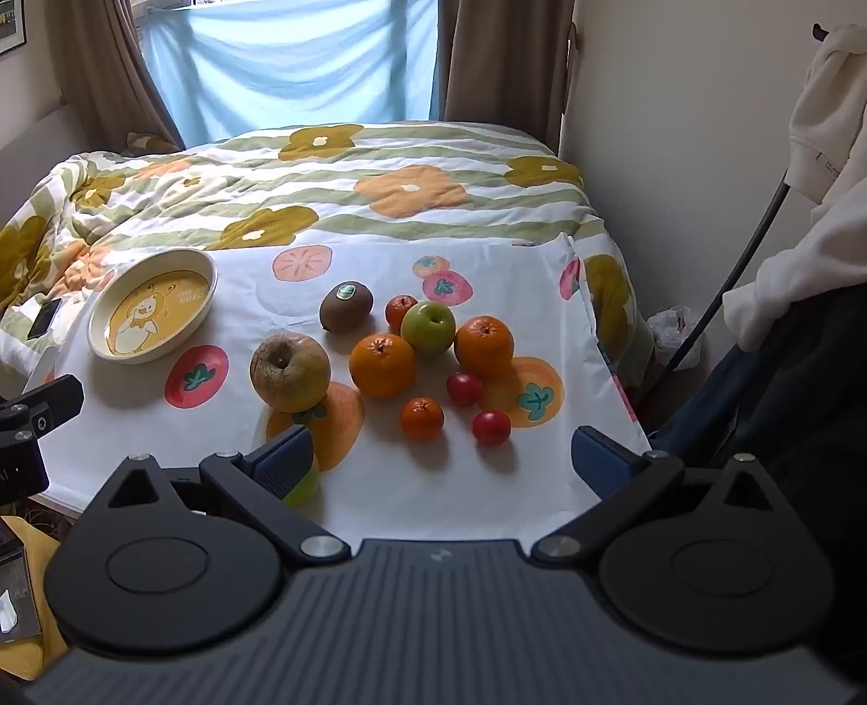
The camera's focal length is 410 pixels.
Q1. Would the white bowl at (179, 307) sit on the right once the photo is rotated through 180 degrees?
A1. yes

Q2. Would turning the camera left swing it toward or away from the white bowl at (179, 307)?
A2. toward

